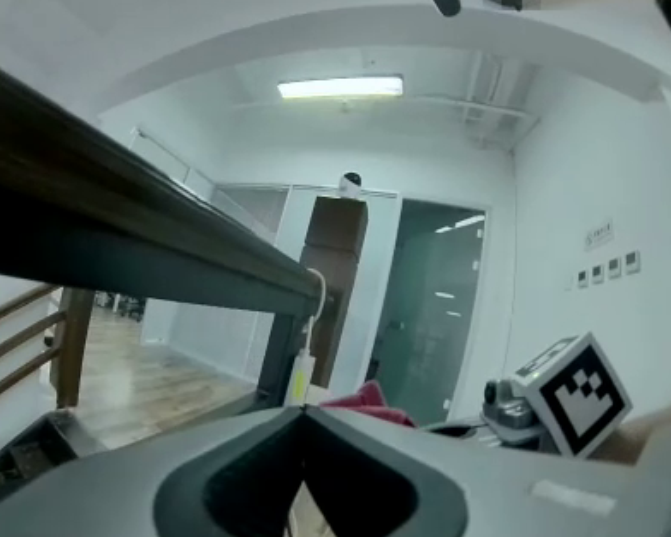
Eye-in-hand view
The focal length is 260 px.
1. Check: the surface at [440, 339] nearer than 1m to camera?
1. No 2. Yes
1. No
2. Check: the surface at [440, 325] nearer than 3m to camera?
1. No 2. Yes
2. Yes
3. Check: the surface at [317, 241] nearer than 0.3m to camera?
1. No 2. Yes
1. No
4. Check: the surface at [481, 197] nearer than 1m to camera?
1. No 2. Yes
1. No
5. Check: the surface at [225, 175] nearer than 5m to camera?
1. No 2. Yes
2. Yes
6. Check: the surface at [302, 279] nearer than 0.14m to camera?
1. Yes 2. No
2. No
